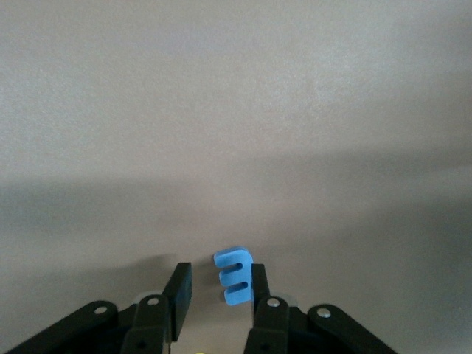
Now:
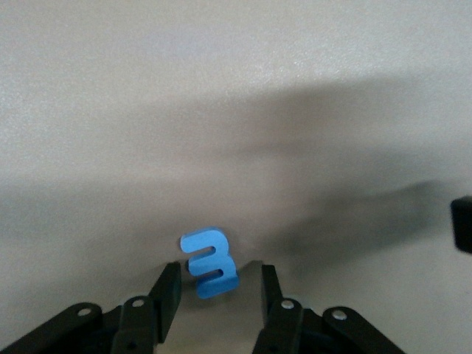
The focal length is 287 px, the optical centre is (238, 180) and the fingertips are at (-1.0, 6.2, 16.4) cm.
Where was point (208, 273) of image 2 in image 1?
[235, 285]
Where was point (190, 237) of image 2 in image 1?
[222, 255]
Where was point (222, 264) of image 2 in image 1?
[247, 278]
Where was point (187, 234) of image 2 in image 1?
[220, 252]
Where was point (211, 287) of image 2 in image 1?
[237, 296]
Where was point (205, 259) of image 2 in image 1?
[233, 273]
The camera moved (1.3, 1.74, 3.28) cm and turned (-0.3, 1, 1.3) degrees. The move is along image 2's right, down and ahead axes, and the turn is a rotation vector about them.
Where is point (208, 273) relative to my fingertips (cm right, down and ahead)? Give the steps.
Same point in image 1: (235, 285)
Lens distortion: small
With the camera's turn undone = (235, 285) rotated by (0.3, -1, -1.3) degrees = (232, 283)
Shift in x = 232 - 208 = 24 px
Pixels from centre = 232 - 238 = -6 px
Depth = (focal length × move right - pixels from centre × move ahead) / shift = (287 × 1.3 - (-6) × 3.28) / 24 = (373.1 - (-19.68)) / 24 = 392.78 / 24 = 16.4 cm
Right of the camera = (x - centre x) × depth / focal length = (208 - 238) × 16.4 / 287 = -1.7 cm
Down from the camera = (y - centre y) × depth / focal length = (273 - 180) × 16.4 / 287 = 5.3 cm
From the fingertips = (right, down, depth) - fingertips = (-1.7, 5.3, 16.4) - (-1.0, 6.2, 16.4) = (-0.7, -0.9, 0.0) cm
Would the fingertips close on that exact spot? yes
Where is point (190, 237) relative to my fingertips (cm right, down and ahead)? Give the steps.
Same point in image 1: (222, 255)
Lens distortion: small
With the camera's turn undone = (222, 255) rotated by (0.3, -1, -1.3) degrees = (219, 254)
Shift in x = 219 - 190 = 29 px
Pixels from centre = 219 - 238 = -19 px
Depth = (focal length × move right - pixels from centre × move ahead) / shift = (287 × 1.3 - (-19) × 3.28) / 29 = (373.1 - (-62.32)) / 29 = 435.42 / 29 = 15.0 cm
Right of the camera = (x - centre x) × depth / focal length = (190 - 238) × 15.0 / 287 = -2.5 cm
Down from the camera = (y - centre y) × depth / focal length = (237 - 180) × 15.0 / 287 = 3.0 cm
From the fingertips = (right, down, depth) - fingertips = (-2.5, 3.0, 15.0) - (-1.0, 6.2, 16.4) = (-1.5, -3.2, -1.4) cm
Would the fingertips close on that exact spot? no
